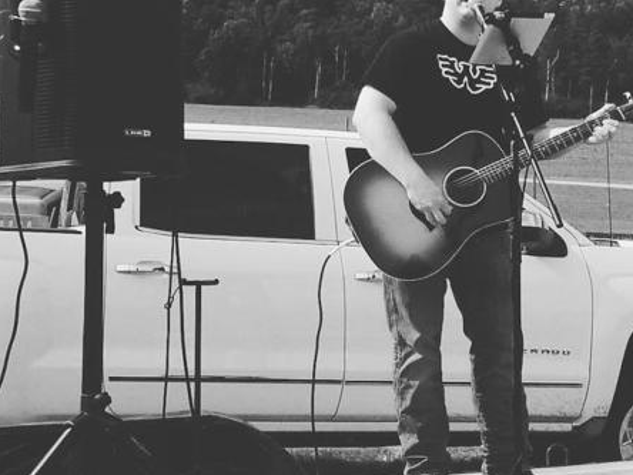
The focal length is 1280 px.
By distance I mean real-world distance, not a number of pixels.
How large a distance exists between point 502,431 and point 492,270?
0.55 metres

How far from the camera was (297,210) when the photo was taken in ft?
18.7

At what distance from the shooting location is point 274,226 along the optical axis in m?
5.65

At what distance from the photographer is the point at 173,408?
5.46 meters

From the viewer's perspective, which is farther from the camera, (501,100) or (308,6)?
(308,6)

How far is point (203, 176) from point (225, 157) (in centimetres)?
13

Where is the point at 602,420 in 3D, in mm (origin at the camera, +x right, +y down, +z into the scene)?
(1306, 835, 5801)

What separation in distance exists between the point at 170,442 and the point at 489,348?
1.14 metres

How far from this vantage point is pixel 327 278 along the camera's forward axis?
558 cm

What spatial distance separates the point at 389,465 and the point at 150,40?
4.19 meters

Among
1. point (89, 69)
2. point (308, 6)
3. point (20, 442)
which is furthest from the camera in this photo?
point (308, 6)

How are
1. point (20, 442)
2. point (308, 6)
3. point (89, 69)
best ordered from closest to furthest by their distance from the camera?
point (89, 69) → point (20, 442) → point (308, 6)

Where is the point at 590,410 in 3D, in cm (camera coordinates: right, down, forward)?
(125, 79, 578)

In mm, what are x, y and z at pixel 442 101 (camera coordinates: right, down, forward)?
(425, -456, 4287)

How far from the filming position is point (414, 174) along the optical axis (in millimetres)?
4135

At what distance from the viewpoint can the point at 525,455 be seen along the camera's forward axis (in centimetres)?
431

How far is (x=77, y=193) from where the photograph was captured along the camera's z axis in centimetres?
572

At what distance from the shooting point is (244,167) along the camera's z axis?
5.69 meters

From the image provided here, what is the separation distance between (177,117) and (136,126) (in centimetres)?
15

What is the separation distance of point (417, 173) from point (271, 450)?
1.19 metres

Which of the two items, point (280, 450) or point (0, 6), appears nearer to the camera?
point (0, 6)

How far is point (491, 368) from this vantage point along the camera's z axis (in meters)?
4.30

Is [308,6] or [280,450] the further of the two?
[308,6]
